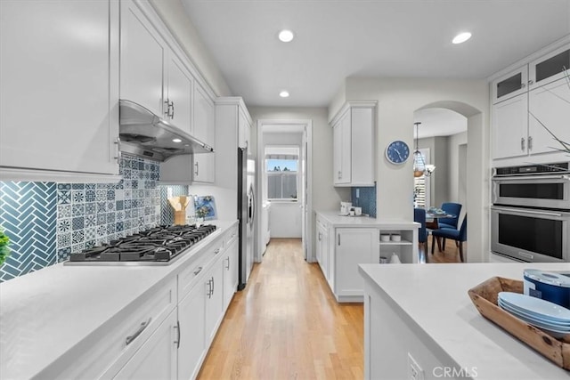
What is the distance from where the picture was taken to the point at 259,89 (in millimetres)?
3801

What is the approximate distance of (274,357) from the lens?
6.62 feet

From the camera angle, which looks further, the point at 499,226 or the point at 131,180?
the point at 499,226

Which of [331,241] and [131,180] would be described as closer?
[131,180]

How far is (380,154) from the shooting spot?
335 centimetres

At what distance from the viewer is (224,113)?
10.6 feet

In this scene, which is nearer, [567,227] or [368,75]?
[567,227]

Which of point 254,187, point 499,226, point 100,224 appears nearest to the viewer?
point 100,224

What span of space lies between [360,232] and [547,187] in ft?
6.01

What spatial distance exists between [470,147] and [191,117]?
11.9ft

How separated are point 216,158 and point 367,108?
2.03 m

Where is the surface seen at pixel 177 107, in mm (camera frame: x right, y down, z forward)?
(-854, -659, 2096)

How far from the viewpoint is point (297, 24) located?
231cm

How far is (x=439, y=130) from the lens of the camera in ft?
21.6

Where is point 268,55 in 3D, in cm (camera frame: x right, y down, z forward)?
(-18, -146, 286)

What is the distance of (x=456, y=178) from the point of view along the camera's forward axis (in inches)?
275

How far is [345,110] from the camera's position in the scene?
3582 millimetres

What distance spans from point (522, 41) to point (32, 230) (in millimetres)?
4139

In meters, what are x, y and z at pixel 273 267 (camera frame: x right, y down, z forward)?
(-0.18, 1.25, 4.25)

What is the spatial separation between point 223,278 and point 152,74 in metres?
1.77

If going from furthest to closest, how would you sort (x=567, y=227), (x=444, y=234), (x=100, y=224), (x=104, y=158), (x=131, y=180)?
(x=444, y=234) > (x=567, y=227) > (x=131, y=180) > (x=100, y=224) > (x=104, y=158)

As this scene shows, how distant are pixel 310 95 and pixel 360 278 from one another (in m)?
2.70

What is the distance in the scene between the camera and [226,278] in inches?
101
